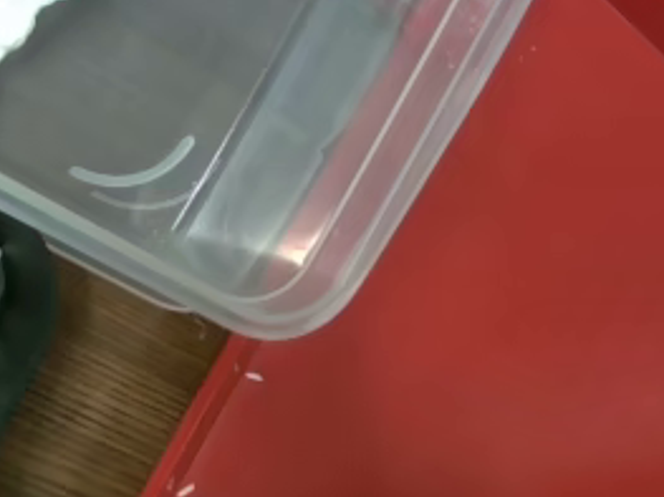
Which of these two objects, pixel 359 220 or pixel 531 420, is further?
pixel 531 420

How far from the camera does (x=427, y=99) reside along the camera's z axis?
17.2 centimetres

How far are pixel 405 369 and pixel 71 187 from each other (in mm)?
130

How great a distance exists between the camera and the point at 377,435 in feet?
0.940

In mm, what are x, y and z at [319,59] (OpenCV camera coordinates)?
(-5, -58, 262)

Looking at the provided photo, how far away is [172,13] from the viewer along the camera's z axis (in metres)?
0.243

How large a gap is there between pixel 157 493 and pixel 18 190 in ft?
0.478

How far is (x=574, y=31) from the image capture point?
1.014 feet

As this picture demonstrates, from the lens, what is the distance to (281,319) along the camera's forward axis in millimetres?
158

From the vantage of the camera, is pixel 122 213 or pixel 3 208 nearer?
pixel 3 208

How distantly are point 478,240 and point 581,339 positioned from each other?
0.204ft

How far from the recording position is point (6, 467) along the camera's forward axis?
9.23 inches

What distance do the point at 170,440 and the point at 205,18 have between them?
0.131m

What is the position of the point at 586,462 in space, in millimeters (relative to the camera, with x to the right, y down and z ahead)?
(99, 85, 329)

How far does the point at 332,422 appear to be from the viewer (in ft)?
0.913

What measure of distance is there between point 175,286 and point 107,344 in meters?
0.103

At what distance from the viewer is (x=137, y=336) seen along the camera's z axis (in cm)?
25.1

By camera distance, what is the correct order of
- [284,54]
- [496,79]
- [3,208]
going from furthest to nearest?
[496,79]
[284,54]
[3,208]

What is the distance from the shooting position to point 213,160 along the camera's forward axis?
0.251 meters

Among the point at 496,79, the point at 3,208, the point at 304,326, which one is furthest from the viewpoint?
the point at 496,79

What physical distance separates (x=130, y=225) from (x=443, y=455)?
5.59 inches

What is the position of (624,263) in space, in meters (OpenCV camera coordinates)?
(0.110, 0.007, 0.329)

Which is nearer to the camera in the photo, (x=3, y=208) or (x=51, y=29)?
(x=3, y=208)
